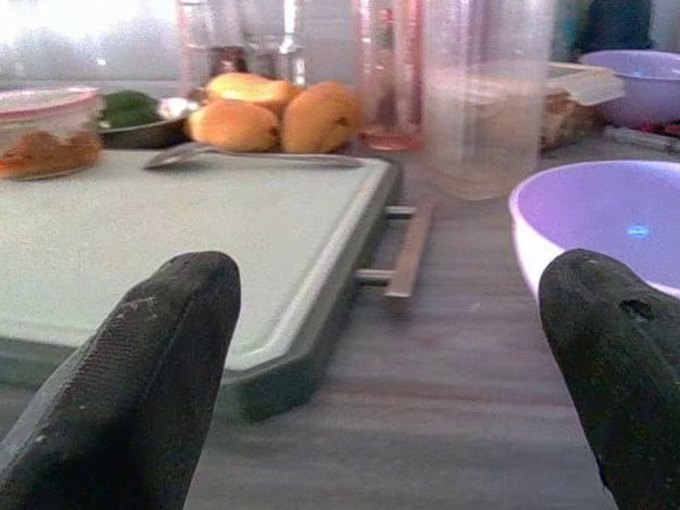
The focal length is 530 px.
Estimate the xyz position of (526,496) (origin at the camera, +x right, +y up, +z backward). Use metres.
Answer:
(0.060, -0.078, -0.166)

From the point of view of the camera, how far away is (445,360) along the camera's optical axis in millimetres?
226

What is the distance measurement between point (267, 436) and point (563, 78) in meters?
0.380

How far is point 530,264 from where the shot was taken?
0.204 meters

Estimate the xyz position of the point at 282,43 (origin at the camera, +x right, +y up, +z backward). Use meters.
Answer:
(-0.066, 0.243, -0.600)

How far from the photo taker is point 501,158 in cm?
37.3

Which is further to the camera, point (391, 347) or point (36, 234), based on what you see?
point (36, 234)

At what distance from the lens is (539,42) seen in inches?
13.46

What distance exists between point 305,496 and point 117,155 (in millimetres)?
393

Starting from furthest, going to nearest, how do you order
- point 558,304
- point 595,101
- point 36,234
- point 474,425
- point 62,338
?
point 595,101 → point 36,234 → point 62,338 → point 474,425 → point 558,304

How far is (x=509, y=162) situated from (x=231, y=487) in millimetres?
294

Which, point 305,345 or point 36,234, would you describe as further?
point 36,234

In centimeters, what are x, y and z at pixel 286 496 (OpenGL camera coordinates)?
(-1.8, -8.0, -17.3)

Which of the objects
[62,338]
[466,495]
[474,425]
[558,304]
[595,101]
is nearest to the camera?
[558,304]

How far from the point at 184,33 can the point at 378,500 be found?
678 millimetres

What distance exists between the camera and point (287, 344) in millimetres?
210

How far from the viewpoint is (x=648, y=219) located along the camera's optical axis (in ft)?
0.822

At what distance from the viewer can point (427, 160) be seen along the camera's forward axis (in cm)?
41.0

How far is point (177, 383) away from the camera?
0.231 ft

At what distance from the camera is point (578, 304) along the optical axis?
82mm

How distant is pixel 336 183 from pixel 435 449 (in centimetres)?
23.2

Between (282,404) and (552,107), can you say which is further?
(552,107)

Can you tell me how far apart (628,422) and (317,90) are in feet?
1.522
